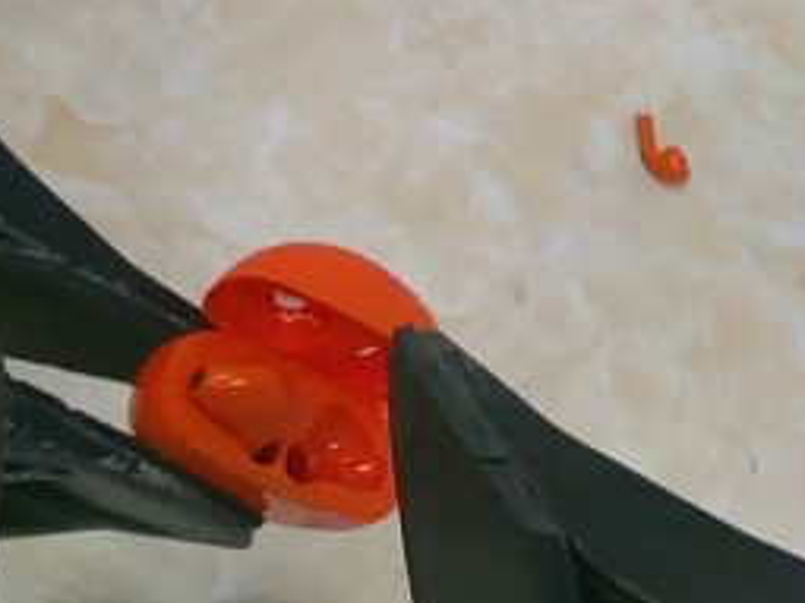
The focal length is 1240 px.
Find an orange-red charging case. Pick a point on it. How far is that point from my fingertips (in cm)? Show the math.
Where the fingertips would meet: pixel (205, 348), depth ≈ 14.9 cm
Orange-red charging case: pixel (269, 399), depth ≈ 20.1 cm
Ahead = object depth - fingertip depth = 20.1 - 14.9 = 5.2 cm
Right of the fingertips ≈ 0.9 cm
Down from the fingertips ≈ 1.5 cm
Straight-line distance = √(ahead² + right² + down²) = √(5.2² + 0.9² + 1.5²) = 5.5 cm
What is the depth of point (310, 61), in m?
0.492
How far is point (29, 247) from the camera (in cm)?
20.4
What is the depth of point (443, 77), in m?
0.500
